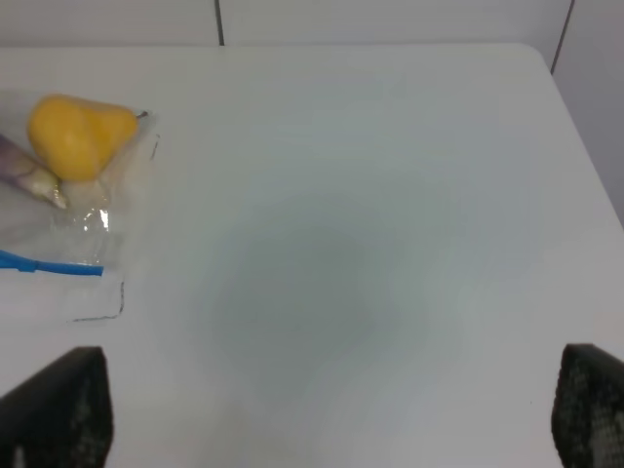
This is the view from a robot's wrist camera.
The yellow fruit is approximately 7.7cm in width.
